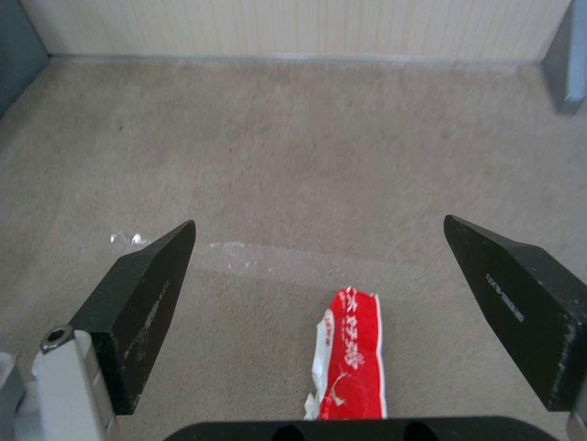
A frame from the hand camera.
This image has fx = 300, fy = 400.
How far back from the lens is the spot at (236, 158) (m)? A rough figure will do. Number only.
0.56
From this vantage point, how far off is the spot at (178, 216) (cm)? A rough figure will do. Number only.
50
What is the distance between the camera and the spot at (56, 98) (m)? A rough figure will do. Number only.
0.68
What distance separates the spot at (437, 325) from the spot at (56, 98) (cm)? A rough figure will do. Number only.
85
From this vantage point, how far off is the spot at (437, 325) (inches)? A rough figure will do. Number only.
16
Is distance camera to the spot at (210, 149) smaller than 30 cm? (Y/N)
N
